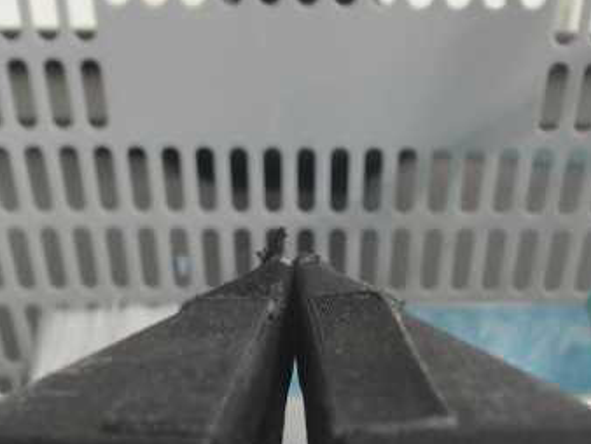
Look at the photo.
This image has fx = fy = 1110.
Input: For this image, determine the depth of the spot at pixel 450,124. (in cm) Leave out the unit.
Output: 52.4
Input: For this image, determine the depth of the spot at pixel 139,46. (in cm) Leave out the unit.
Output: 49.1
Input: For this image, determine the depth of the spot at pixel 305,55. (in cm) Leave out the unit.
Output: 49.8
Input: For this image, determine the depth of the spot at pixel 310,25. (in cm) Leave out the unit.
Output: 49.1
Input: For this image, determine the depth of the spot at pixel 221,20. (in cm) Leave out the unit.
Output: 48.7
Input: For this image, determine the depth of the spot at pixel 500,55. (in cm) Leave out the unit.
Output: 50.5
